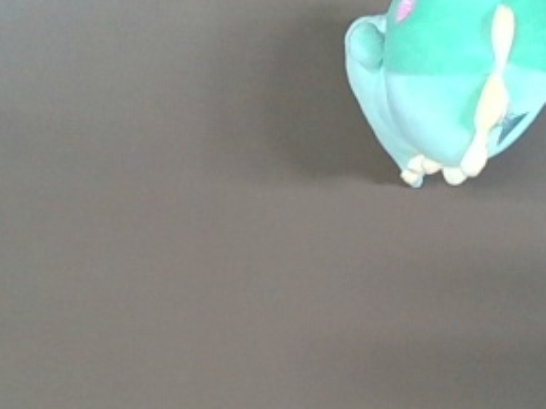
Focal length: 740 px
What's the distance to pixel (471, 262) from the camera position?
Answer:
59.3cm.
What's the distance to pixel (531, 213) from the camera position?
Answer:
58.9cm.
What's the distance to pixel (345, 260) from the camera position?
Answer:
59.1cm.
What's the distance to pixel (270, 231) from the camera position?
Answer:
58.6cm.
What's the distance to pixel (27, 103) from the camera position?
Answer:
56.7cm.
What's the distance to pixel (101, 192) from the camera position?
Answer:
57.9cm.
